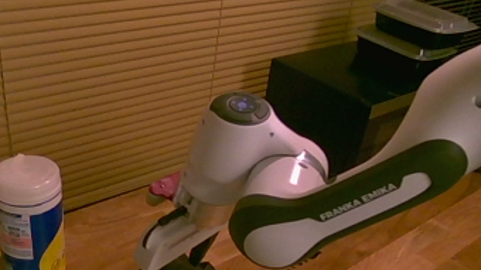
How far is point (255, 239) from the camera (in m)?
0.63
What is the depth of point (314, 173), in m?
0.68
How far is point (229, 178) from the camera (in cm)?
69.5
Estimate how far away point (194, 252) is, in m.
0.92
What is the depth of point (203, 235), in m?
0.82
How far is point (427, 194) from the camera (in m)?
0.56
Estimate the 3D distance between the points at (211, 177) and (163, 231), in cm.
10.4
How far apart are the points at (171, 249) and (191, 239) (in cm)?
4.1
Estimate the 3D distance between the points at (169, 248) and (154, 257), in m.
0.02
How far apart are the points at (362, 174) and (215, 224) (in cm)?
24.4
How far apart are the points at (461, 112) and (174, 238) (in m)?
0.38
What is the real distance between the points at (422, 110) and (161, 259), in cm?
38.2
